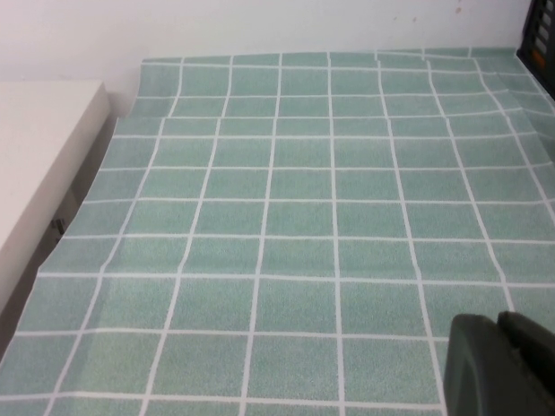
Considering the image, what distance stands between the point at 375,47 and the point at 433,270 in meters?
0.317

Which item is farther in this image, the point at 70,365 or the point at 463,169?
the point at 463,169

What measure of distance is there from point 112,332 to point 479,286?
0.713ft

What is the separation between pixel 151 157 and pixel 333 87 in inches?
7.56

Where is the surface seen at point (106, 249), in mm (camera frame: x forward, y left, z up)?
(367, 114, -28)

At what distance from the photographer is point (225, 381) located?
0.936 ft

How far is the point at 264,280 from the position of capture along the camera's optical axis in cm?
33.9

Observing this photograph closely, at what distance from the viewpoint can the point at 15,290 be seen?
0.385 meters

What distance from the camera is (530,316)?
310 mm

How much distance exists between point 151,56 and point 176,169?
189 millimetres

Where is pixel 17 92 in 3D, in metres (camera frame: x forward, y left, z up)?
(0.547, 0.256, 0.114)

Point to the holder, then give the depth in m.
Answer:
(548, 31), 0.517 m

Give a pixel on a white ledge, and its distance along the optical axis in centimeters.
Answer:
[30,156], 45.8 centimeters

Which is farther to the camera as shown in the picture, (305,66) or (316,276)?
(305,66)

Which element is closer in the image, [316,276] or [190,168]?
[316,276]

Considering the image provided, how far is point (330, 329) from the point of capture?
0.308 metres

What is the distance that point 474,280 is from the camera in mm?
332

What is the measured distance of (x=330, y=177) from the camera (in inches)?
16.51

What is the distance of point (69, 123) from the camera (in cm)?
49.9
